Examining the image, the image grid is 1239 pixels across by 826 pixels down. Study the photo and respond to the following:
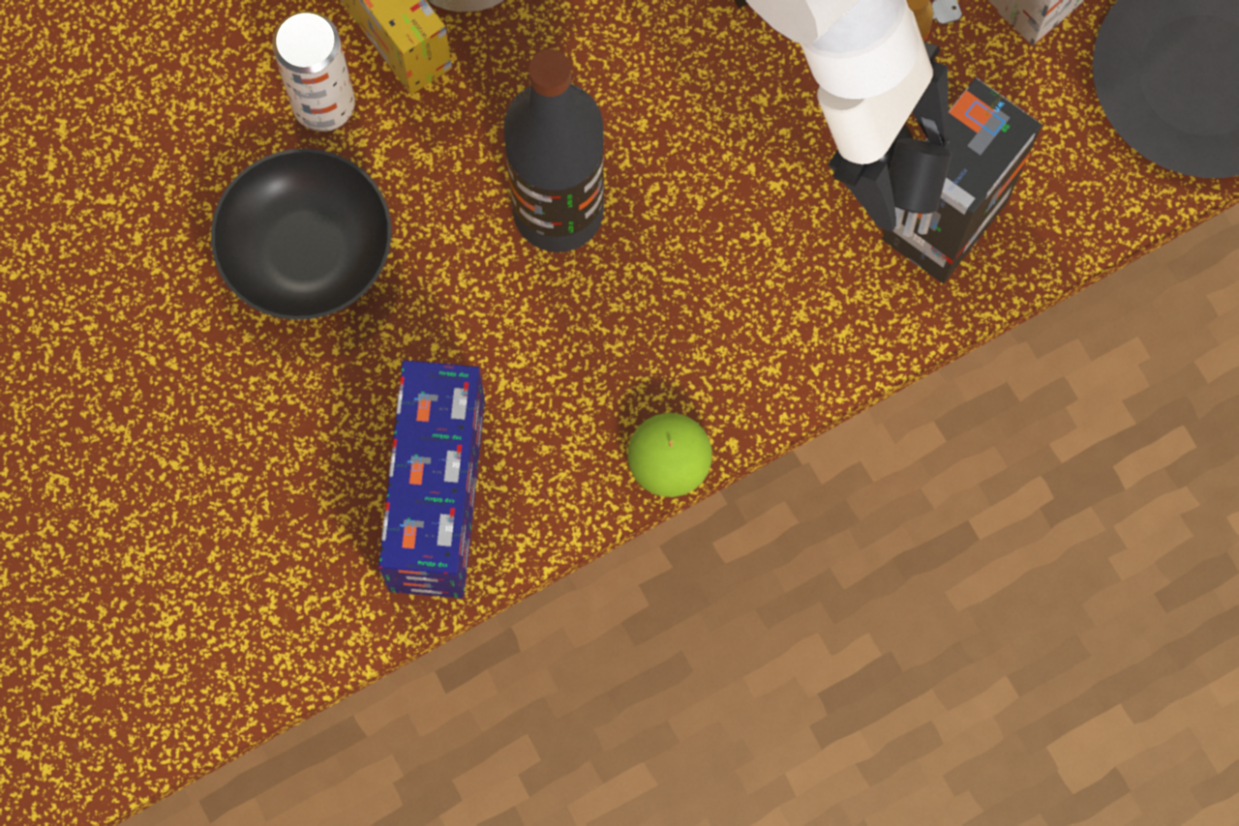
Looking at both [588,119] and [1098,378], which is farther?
[1098,378]

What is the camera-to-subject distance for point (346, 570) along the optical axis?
203.5 cm

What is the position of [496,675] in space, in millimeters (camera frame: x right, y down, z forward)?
(-132, 282, 2725)

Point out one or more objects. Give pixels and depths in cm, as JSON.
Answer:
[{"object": "can", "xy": [314, 71], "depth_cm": 200.6}, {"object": "box", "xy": [972, 179], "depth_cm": 193.5}]

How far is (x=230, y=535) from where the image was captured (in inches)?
80.41

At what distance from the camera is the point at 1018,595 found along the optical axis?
108.26 inches

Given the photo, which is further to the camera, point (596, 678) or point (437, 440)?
point (596, 678)

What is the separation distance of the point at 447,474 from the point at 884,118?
1.645ft

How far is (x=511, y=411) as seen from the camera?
207.0 cm

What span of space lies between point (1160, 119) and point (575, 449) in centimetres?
56.6

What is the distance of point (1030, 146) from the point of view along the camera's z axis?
1.977 meters

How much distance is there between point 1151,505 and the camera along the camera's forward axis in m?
2.776

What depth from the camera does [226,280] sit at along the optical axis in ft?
6.763

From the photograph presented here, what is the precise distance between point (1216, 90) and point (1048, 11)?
169mm

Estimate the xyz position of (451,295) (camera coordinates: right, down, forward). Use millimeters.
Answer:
(-138, -97, 2095)

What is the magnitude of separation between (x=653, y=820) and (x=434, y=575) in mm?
819

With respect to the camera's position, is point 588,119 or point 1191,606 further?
point 1191,606

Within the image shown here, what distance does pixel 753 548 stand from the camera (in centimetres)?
276.2
